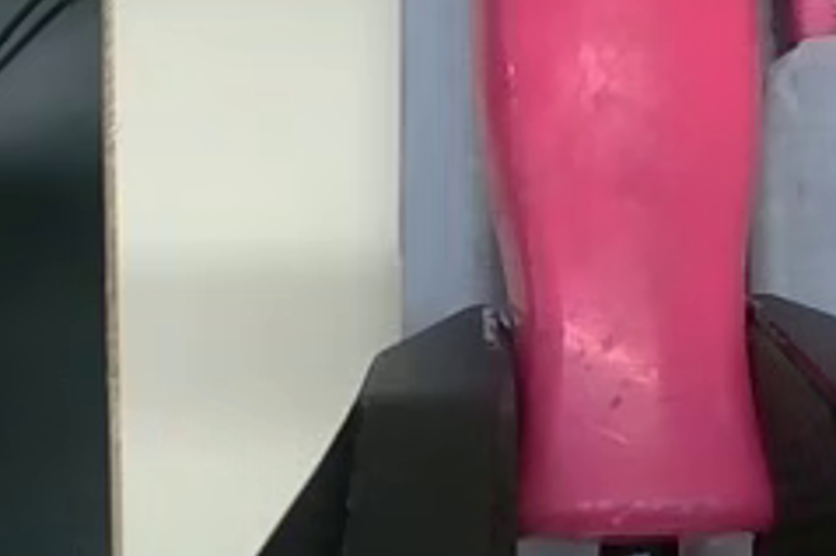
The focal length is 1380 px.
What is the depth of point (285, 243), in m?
0.138
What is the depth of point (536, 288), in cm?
9.5
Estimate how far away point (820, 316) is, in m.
0.097
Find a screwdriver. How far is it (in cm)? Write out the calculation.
Position in the image: (606, 1)
Endpoints: (498, 245), (746, 230)
Span in the image = sqrt((746 - 498)^2 + (245 - 230)^2) = 248 px
Actual span: about 1.8 cm
Distance from the camera = focal length * actual span / span in the image = 1380 * 1.8 / 248 = 10.0 cm
